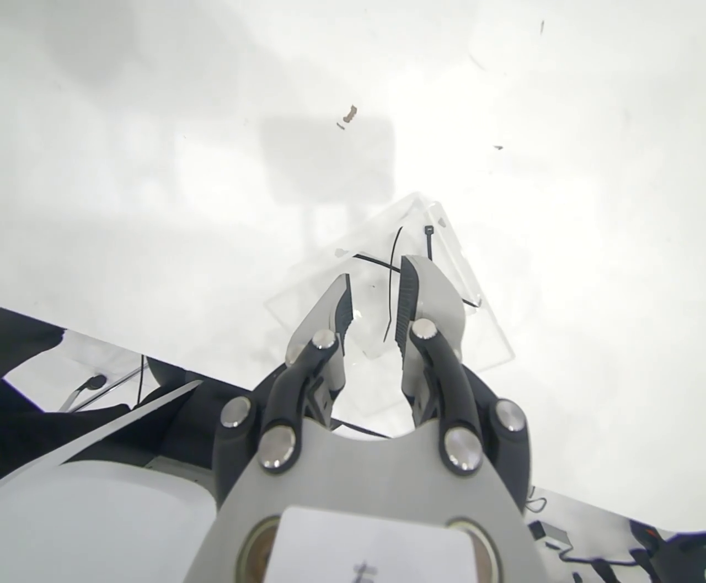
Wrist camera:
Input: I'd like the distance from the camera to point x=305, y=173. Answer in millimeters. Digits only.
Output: 136
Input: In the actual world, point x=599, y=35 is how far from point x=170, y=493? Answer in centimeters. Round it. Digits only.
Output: 41
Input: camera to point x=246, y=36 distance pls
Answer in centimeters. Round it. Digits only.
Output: 11
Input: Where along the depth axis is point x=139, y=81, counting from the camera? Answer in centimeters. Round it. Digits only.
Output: 12
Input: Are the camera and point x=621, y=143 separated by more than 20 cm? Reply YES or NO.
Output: NO.
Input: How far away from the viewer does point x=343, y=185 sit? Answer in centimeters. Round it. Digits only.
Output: 14
